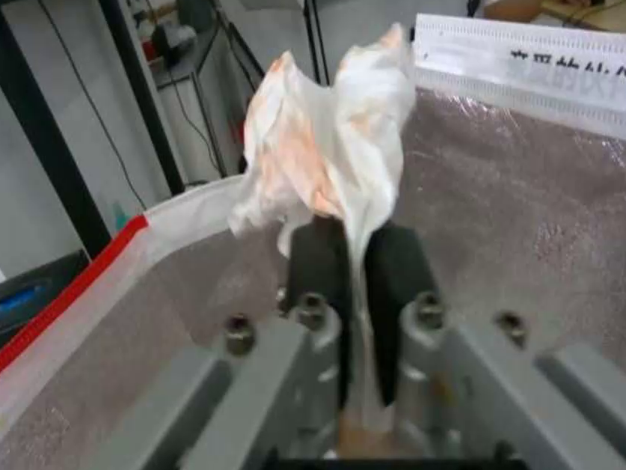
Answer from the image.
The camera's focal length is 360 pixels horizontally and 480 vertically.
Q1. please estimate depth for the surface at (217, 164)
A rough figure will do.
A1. 1.9 metres

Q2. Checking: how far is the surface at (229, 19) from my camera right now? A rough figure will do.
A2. 2.5 metres

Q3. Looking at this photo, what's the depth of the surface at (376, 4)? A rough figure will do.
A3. 2.6 metres

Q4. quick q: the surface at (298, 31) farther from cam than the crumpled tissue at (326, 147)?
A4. yes

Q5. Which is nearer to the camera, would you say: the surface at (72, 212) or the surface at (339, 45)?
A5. the surface at (72, 212)

